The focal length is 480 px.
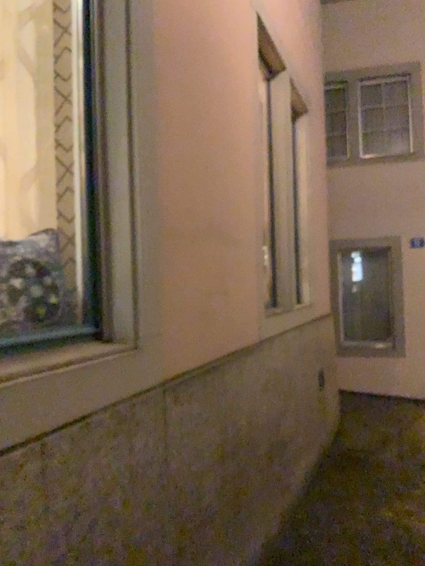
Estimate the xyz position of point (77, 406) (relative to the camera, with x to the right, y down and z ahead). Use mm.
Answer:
(-352, 342, 1253)

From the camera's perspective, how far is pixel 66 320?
151 centimetres

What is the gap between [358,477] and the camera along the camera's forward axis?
13.7 feet

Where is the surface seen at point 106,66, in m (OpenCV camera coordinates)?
(-0.36, -0.72, 1.63)

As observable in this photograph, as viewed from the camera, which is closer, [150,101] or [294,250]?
[150,101]

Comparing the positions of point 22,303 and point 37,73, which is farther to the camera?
point 37,73

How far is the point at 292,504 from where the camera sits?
340cm

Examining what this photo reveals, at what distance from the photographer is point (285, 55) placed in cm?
423

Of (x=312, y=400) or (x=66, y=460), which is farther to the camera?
(x=312, y=400)

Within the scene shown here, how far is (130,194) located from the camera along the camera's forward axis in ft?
5.31

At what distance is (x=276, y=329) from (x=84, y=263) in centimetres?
205

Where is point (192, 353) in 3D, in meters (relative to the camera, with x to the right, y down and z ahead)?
(-0.08, 0.33, 2.02)

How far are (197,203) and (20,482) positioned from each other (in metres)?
1.40

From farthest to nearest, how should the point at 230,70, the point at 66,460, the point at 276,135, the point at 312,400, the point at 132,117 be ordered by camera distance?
1. the point at 312,400
2. the point at 276,135
3. the point at 230,70
4. the point at 132,117
5. the point at 66,460

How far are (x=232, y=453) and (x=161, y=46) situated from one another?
1842 mm

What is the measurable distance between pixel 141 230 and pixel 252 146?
168 centimetres

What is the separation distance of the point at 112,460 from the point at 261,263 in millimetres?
1999

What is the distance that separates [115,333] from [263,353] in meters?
1.56

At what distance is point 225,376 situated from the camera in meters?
2.33

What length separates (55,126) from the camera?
6.00 feet

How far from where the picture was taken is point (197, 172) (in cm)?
216

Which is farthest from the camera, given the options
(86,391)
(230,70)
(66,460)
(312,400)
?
(312,400)

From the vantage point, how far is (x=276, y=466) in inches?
122
